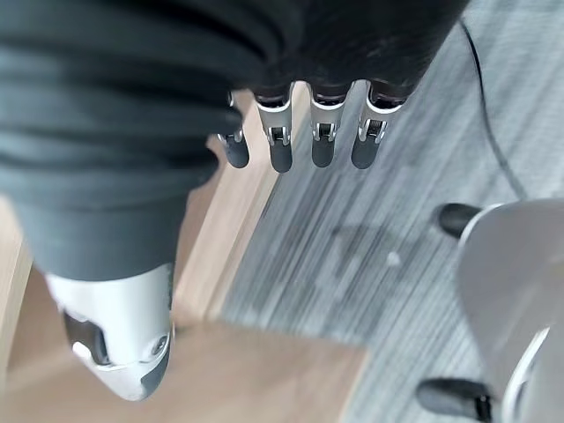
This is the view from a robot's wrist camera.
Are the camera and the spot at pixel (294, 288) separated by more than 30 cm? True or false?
True.
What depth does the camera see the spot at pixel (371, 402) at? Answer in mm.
Around 592 mm.
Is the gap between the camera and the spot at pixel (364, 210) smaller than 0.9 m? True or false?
True.
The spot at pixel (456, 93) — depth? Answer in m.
Around 0.564 m.
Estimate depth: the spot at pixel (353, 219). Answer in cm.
Around 64.0 cm.
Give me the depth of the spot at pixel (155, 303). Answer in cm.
Around 6.6 cm.
